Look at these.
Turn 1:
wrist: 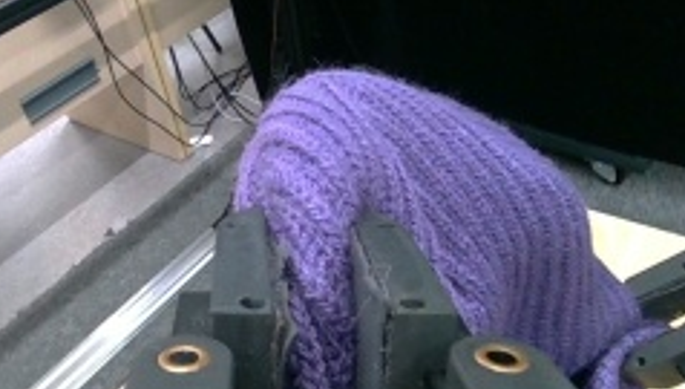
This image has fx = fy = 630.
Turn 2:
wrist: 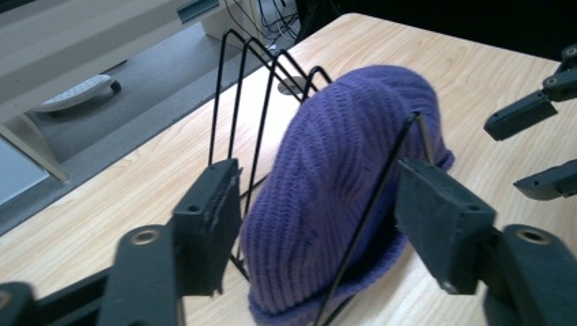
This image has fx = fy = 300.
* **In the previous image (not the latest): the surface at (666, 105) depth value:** 1.3 m.
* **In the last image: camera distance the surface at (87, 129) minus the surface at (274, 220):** 1.3 m.
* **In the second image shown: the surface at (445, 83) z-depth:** 0.4 m.
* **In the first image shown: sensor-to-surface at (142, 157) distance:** 1.8 m.
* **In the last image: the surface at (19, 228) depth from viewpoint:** 0.4 m.
